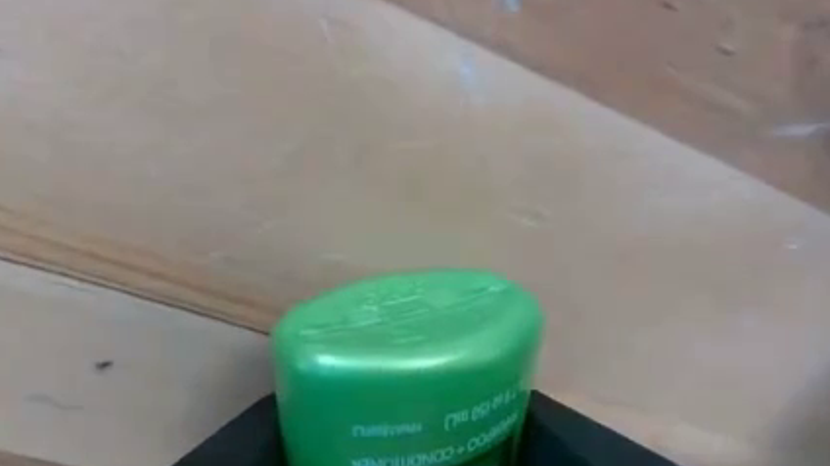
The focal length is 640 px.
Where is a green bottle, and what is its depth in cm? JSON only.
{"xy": [406, 463], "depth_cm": 8.0}
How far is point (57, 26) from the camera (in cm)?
7.6
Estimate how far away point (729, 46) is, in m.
0.086
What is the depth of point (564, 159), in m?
0.091
